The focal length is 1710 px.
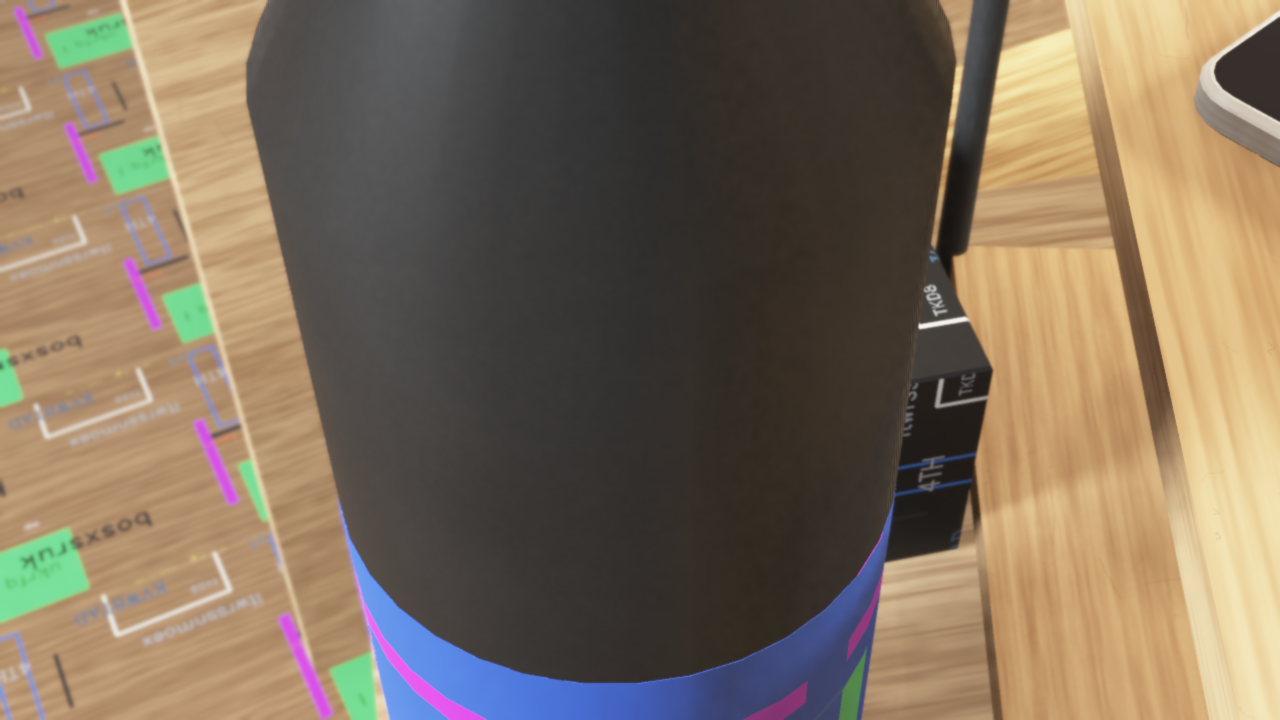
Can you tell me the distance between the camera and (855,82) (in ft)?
0.62

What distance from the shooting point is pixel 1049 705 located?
40.1 centimetres

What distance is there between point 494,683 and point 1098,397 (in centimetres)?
26.6

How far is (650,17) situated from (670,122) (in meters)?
0.01

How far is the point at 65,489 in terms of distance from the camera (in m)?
1.27

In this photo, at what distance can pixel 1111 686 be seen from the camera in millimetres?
404

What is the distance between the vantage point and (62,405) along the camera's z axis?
132.5cm

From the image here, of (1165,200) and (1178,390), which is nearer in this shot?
(1178,390)

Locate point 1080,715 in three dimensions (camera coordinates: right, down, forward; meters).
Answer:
(0.103, 0.083, 0.399)

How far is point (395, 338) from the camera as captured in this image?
199 millimetres

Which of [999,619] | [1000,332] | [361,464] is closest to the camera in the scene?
[361,464]

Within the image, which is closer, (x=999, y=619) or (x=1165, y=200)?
(x=1165, y=200)

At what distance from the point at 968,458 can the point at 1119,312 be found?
0.10 m

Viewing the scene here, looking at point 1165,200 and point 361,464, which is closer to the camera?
point 361,464

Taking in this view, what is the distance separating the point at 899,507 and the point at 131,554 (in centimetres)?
91.3

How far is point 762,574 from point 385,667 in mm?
77

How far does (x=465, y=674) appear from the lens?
249 mm

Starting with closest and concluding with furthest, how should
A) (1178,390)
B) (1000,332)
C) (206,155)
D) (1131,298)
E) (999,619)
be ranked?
(1178,390) → (1131,298) → (999,619) → (1000,332) → (206,155)

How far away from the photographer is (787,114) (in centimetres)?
18.3

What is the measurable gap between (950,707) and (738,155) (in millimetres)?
264

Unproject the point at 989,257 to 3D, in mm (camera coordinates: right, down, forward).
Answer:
(103, -30, 504)

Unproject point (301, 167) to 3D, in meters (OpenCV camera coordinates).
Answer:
(-0.038, -0.022, 0.194)

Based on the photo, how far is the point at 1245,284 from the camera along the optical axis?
0.900 feet
